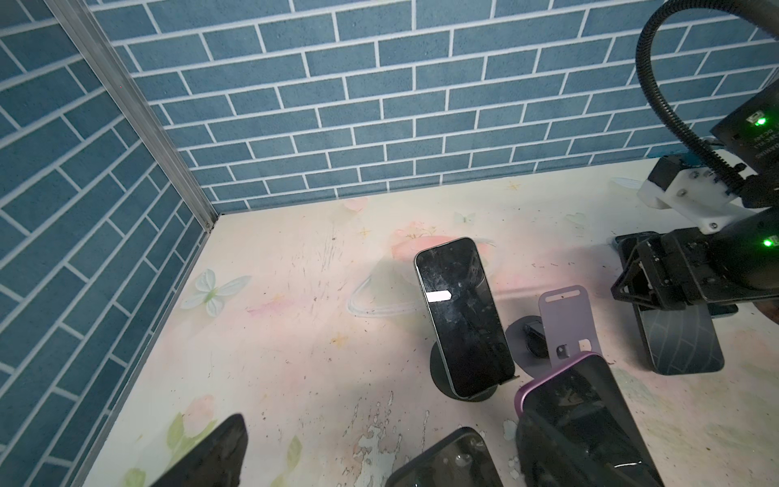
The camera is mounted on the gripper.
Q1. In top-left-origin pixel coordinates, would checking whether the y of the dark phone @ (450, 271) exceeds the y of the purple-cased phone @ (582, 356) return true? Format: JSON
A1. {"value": "no"}

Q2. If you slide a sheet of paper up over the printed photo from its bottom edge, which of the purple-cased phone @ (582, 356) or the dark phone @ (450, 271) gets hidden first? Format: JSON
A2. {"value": "the purple-cased phone"}

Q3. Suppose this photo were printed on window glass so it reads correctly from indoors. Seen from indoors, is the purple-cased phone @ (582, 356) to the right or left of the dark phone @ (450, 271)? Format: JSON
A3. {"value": "right"}

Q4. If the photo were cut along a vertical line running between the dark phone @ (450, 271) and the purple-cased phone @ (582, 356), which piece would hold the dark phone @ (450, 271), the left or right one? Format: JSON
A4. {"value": "left"}

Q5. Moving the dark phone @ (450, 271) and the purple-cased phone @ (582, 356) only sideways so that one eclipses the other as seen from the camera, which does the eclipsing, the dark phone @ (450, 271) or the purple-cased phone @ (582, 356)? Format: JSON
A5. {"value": "the purple-cased phone"}

